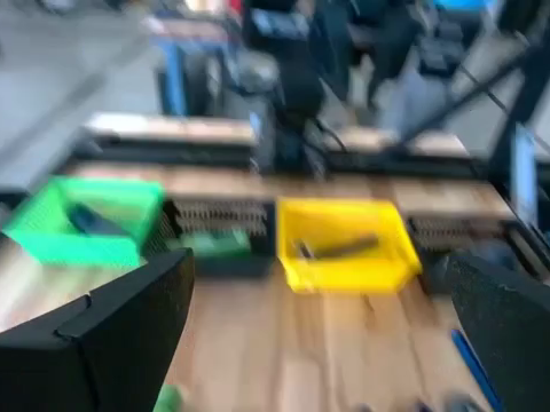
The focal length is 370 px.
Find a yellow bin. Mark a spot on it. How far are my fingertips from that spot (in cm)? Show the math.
Where the fingertips would meet: pixel (323, 274), depth ≈ 11.0 cm
Yellow bin: pixel (323, 223), depth ≈ 49.7 cm
Ahead = object depth - fingertip depth = 49.7 - 11.0 = 38.7 cm
Right of the fingertips ≈ 3.6 cm
Down from the fingertips ≈ 0.0 cm
Distance = sqrt(ahead^2 + right^2 + down^2) = sqrt(38.7^2 + 3.6^2 + 0.0^2) = 38.9 cm
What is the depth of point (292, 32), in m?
0.305
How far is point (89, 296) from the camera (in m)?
0.075
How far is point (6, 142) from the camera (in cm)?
233.5
